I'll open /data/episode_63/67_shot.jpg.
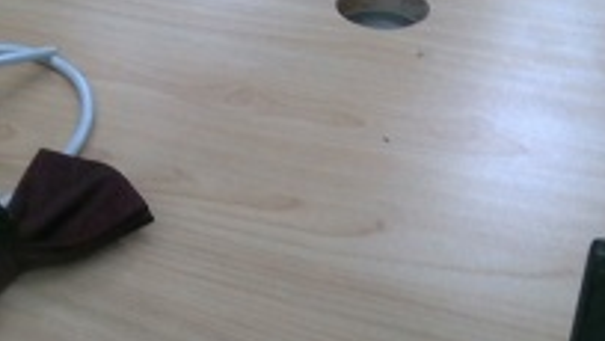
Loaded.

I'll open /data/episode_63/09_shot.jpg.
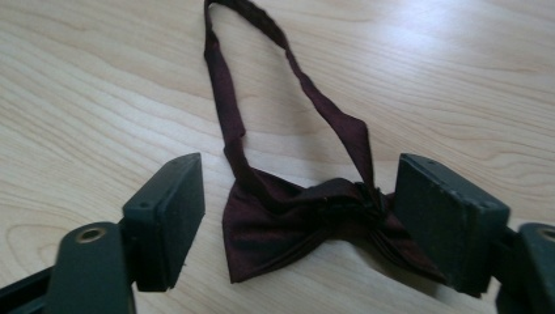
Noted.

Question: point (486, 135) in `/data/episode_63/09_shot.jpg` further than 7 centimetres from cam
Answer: yes

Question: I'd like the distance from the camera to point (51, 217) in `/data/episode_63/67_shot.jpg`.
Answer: about 21.9 centimetres

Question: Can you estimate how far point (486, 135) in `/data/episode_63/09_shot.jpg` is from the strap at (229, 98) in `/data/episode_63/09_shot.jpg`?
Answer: about 15.8 centimetres

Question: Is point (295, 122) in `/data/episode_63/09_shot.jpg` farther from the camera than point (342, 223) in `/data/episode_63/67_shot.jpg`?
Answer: no

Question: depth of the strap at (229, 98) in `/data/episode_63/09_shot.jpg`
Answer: about 17.9 centimetres

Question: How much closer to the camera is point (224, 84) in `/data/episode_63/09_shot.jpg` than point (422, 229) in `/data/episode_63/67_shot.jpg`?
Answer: 6.4 centimetres

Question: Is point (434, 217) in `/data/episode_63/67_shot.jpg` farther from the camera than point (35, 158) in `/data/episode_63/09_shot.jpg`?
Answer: yes

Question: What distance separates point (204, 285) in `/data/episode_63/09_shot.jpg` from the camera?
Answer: about 13.7 centimetres

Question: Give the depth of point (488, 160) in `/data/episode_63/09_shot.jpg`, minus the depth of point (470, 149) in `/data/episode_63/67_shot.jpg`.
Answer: -11.9 centimetres

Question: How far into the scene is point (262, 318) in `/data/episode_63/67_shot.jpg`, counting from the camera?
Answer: about 21.3 centimetres

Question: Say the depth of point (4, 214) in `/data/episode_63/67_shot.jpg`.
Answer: about 20.7 centimetres

